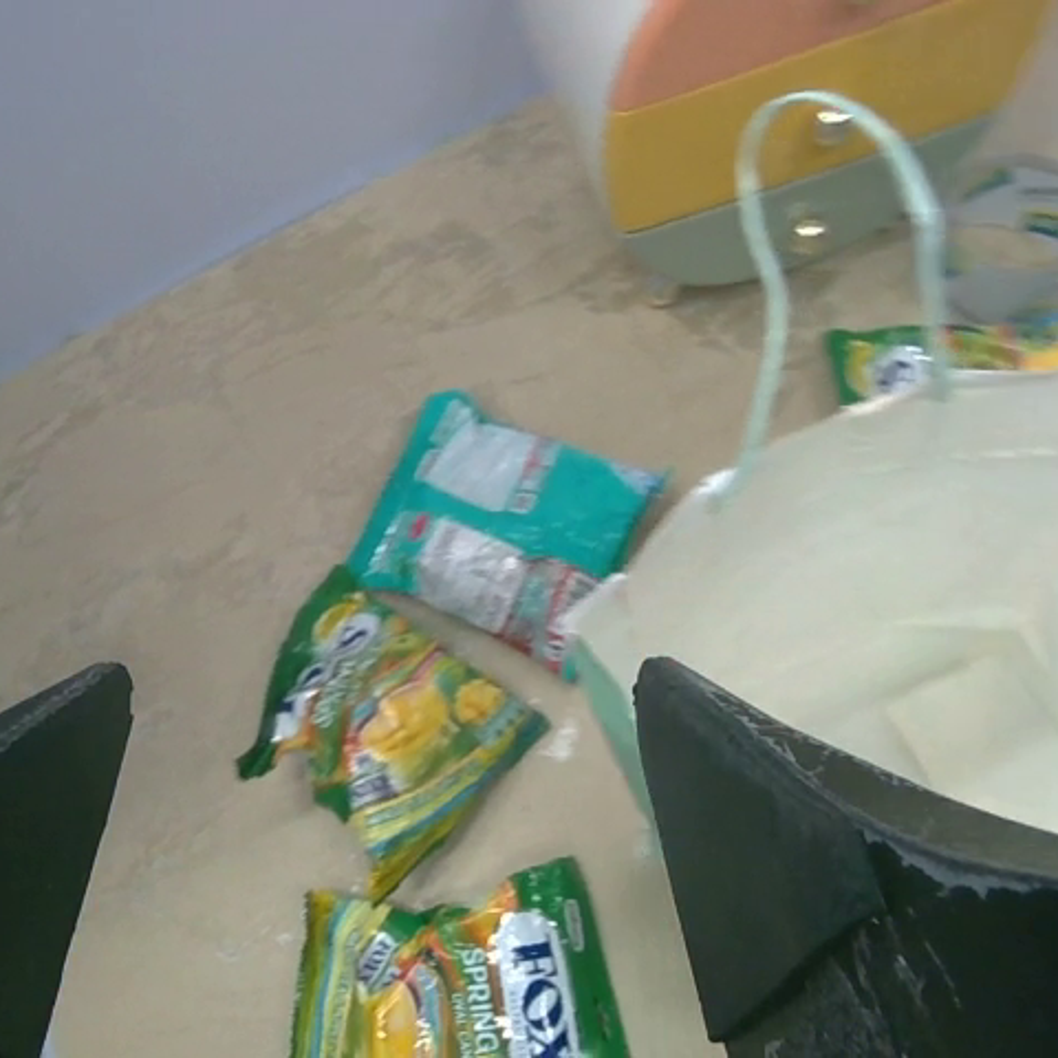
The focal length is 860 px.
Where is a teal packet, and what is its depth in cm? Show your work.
Location: (497, 523)
Edge pixels: (465, 619), (544, 440)
Size in pixels = sqrt((544 - 465)^2 + (619 - 440)^2) = 196 px
Physical size ≈ 11.7 cm
Distance = focal length * physical size / size in pixels = 860 * 11.7 / 196 = 51.3 cm
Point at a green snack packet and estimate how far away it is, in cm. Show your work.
Location: (497, 979)
Edge pixels: (303, 957), (602, 957)
Size in pixels = 602 - 303 = 299 px
Physical size ≈ 14.9 cm
Distance = focal length * physical size / size in pixels = 860 * 14.9 / 299 = 42.9 cm
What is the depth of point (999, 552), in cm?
34.0
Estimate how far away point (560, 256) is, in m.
0.604
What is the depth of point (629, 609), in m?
0.254
